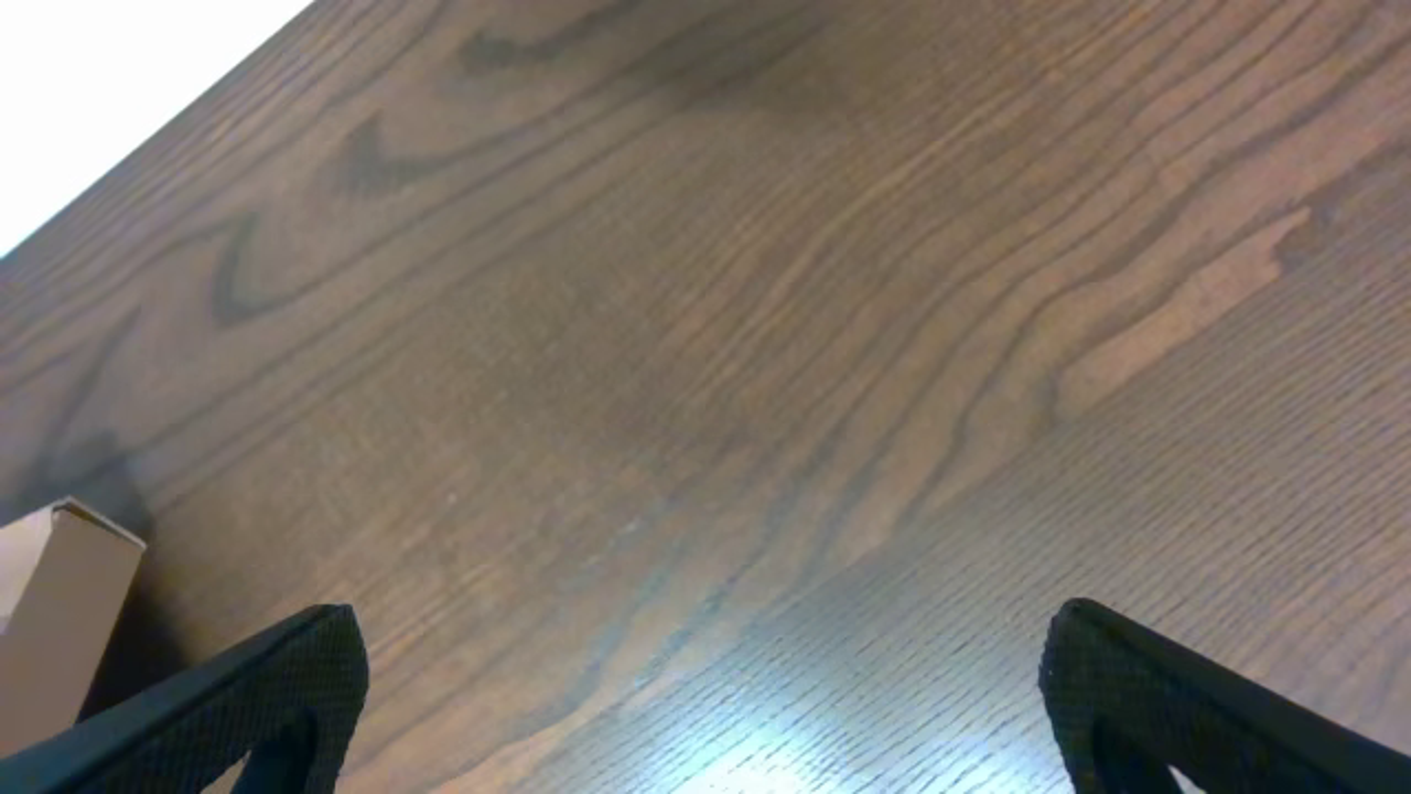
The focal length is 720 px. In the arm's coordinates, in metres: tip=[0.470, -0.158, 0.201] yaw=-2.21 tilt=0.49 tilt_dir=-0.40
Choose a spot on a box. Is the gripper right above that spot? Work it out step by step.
Box: at (71, 554)
Going straight down, the gripper lands at: (763, 501)
Error right in the picture ≈ -0.290 m
Error up in the picture ≈ -0.024 m
Picture right, in the arm's axes = (cos(yaw), sin(yaw)) = (cos(-2.21), sin(-2.21)) = (-0.597, -0.803)
Picture up, in the arm's axes = (-sin(yaw), cos(yaw)) = (0.803, -0.597)
Move = error right × picture right + error up × picture up = -0.290 × (-0.597, -0.803) + (-0.024) × (0.803, -0.597) = (0.154, 0.247) m
Goal = tip + move = (0.470, -0.158) + (0.154, 0.247) = (0.624, 0.089) m
Length of the move = √(0.154² + 0.247²) = 0.291 m
Lined up (within 0.02 m)? 0.291 ≥ 0.02, so no
